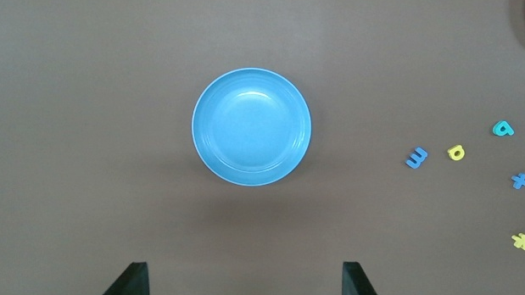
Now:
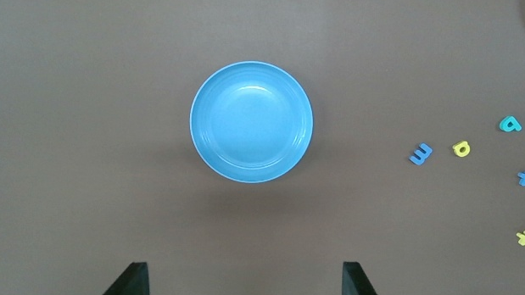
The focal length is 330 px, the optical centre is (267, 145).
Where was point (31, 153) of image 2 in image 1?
[37, 157]
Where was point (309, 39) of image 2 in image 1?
[307, 46]
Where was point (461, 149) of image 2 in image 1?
[456, 153]
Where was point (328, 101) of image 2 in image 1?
[326, 106]
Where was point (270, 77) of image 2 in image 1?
[269, 83]
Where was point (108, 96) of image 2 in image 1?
[113, 101]
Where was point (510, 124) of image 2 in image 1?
[502, 128]
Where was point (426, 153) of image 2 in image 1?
[421, 157]
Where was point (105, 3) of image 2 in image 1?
[111, 13]
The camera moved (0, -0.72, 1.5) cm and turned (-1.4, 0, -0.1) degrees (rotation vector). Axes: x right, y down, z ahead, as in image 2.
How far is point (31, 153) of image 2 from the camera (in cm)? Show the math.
Same point in image 1: (37, 157)
Lens distortion: small
Corrected for the turn = (37, 157) rotated by (1.4, 0, 0.1) degrees = (37, 149)
Parallax in x = 37 - 31 = 6 px, too small to triangulate
Depth by eye ≈ 55.3 cm
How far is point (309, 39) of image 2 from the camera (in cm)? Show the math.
Same point in image 1: (307, 46)
Lens distortion: small
Corrected for the turn = (307, 46) rotated by (1.4, 0, 0.1) degrees = (307, 37)
Parallax in x = 307 - 309 = -2 px, too small to triangulate
Depth by eye ≈ 52.8 cm
